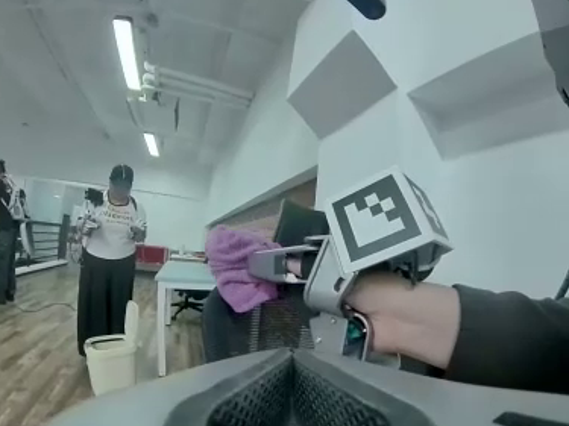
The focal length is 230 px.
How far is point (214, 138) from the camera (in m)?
4.17
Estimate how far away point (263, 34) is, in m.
1.88
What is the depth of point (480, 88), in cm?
44.0
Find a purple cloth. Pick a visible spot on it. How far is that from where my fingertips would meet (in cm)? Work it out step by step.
Where the fingertips would meet: at (306, 343), depth ~ 11.0 cm
Purple cloth: at (226, 246), depth ~ 23.4 cm
Ahead = object depth - fingertip depth = 23.4 - 11.0 = 12.4 cm
Right of the fingertips ~ -7.4 cm
Down from the fingertips ~ -4.5 cm
Straight-line distance = sqrt(ahead**2 + right**2 + down**2) = sqrt(12.4**2 + (-7.4)**2 + (-4.5)**2) = 15.1 cm
